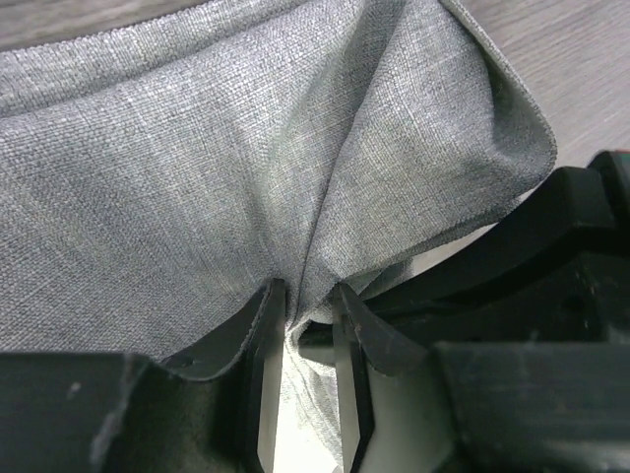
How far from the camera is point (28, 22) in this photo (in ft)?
0.281

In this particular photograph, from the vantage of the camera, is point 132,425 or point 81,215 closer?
point 132,425

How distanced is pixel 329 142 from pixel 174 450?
0.115 metres

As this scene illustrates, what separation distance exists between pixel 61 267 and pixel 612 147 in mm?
369

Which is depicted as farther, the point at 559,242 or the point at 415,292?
the point at 415,292

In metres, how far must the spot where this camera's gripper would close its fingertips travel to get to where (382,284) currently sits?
0.031

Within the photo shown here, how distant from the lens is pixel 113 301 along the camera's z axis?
0.118 meters

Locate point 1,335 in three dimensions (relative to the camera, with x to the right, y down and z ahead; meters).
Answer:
(-0.086, 0.026, 0.104)

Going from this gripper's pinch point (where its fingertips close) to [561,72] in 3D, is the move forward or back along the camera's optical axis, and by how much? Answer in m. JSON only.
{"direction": "forward", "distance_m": 0.065}

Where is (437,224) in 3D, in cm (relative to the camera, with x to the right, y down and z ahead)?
(4.2, -0.5, 13.5)

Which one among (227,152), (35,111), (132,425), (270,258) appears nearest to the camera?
(132,425)

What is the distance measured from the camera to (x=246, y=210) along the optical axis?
130 millimetres

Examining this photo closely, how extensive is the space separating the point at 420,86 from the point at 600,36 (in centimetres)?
17.7

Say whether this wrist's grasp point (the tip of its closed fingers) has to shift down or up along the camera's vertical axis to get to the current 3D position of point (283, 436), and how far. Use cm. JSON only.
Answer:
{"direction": "down", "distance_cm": 8.1}

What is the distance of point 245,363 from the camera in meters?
0.070

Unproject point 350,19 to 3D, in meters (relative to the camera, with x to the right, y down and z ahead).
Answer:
(0.011, -0.072, 0.125)

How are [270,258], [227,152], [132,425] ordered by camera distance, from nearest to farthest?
[132,425] < [227,152] < [270,258]

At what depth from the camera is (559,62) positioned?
0.210m

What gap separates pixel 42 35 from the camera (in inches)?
3.45

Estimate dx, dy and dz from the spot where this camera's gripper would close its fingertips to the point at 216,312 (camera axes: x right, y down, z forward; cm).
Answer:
(-3.3, 0.9, -0.8)

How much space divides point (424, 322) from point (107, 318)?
101 millimetres

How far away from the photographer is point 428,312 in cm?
13.2

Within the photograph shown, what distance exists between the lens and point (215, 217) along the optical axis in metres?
0.125

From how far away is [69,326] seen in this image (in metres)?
0.113

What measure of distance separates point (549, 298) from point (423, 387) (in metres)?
0.071

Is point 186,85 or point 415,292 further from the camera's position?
point 415,292
